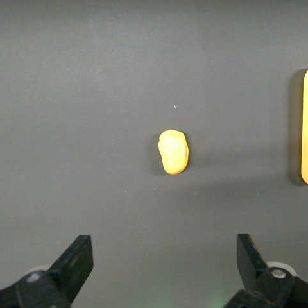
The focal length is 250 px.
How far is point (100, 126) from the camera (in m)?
0.535
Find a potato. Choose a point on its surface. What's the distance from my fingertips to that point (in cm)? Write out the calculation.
Where the fingertips would meet: at (165, 250), depth ≈ 16.4 cm
Potato: at (174, 151), depth ≈ 50.2 cm
Forward = object depth - fingertip depth = 50.2 - 16.4 = 33.8 cm
Right of the fingertips ≈ -0.3 cm
Down from the fingertips ≈ -7.2 cm
Total distance = √(forward² + right² + down²) = √(33.8² + (-0.3)² + (-7.2)²) = 34.6 cm
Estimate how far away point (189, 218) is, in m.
0.595
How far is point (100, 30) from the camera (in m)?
0.494
